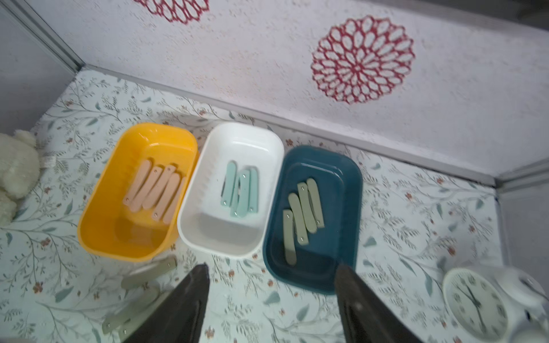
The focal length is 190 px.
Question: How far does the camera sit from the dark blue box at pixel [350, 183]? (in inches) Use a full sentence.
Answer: The dark blue box at pixel [350, 183] lies at roughly 16.5 in from the camera.

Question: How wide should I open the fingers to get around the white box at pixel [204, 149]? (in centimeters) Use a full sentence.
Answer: To fit around the white box at pixel [204, 149], the fingers should spread 17.5 cm.

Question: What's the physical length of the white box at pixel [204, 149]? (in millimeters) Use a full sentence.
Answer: The physical length of the white box at pixel [204, 149] comes to roughly 251 mm.

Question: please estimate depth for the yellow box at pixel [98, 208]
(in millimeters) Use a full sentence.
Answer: The yellow box at pixel [98, 208] appears at a camera distance of 371 mm.

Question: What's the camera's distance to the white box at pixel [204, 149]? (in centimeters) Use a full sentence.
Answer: Along the camera's viewing axis, the white box at pixel [204, 149] is 39.5 cm out.

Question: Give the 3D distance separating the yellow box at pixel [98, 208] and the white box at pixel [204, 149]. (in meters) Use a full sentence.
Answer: Measured point to point, the yellow box at pixel [98, 208] and the white box at pixel [204, 149] are 0.228 m apart.

